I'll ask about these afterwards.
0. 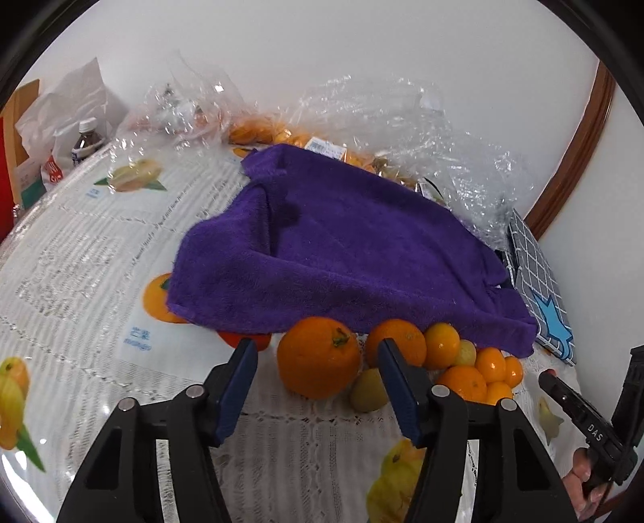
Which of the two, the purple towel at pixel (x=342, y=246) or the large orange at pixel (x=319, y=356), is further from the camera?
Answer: The purple towel
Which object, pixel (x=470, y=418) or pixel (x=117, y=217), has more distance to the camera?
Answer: Pixel (x=117, y=217)
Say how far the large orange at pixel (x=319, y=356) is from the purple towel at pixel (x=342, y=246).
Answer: 128 mm
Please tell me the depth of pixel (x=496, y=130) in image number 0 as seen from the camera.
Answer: 377 mm
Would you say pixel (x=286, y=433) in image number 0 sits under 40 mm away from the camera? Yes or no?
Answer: No
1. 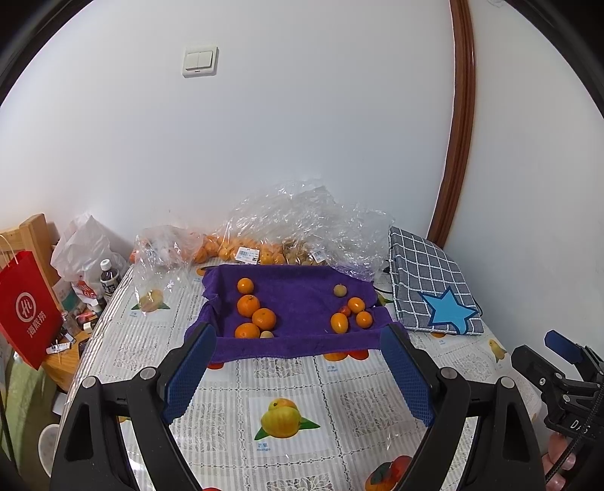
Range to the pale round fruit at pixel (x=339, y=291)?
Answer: 489 mm
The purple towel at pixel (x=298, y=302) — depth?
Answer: 468 mm
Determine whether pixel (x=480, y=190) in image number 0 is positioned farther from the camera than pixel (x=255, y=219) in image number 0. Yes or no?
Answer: Yes
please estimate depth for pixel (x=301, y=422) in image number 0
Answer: 112 mm
